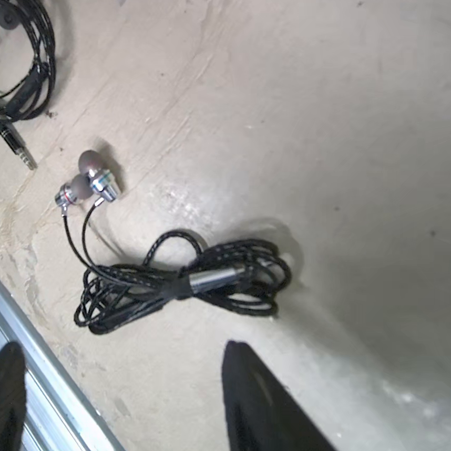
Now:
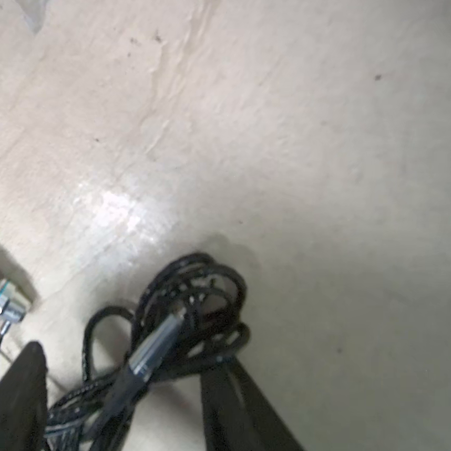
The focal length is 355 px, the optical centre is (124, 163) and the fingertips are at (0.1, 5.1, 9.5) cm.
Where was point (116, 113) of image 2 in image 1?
[175, 54]
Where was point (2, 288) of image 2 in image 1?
[106, 175]
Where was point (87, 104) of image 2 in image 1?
[155, 50]
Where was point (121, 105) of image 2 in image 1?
[179, 47]
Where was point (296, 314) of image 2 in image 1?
[305, 184]
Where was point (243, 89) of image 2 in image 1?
[264, 24]
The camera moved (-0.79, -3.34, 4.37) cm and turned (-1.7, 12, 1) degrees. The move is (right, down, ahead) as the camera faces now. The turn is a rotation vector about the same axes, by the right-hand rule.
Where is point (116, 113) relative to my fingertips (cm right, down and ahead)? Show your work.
Match in image 1: (175, 54)
Lens distortion: small, but non-square pixels can throw off triangulation
Depth ≈ 10.4 cm
Right of the camera = (x − centre x) × depth ÷ focal length = (116 − 124) × 10.4 ÷ 355 = -0.2 cm
Down from the camera = (y − centre y) × depth ÷ focal length = (113 − 163) × 10.4 ÷ 355 = -1.5 cm
From the fingertips = (right, down, depth) − fingertips = (-0.2, -1.5, 10.4) − (0.1, 5.1, 9.5) = (-0.3, -6.6, 0.9) cm
Between the fingers? no
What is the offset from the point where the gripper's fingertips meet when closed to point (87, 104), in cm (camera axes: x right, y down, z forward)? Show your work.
Match in image 1: (155, 50)
Lens distortion: small, but non-square pixels can throw off triangulation
Depth ≈ 10.7 cm
Right of the camera = (x − centre x) × depth ÷ focal length = (87 − 124) × 10.7 ÷ 355 = -1.1 cm
Down from the camera = (y − centre y) × depth ÷ focal length = (104 − 163) × 10.7 ÷ 355 = -1.8 cm
From the fingertips = (right, down, depth) − fingertips = (-1.1, -1.8, 10.7) − (0.1, 5.1, 9.5) = (-1.2, -6.9, 1.2) cm
Between the fingers? no
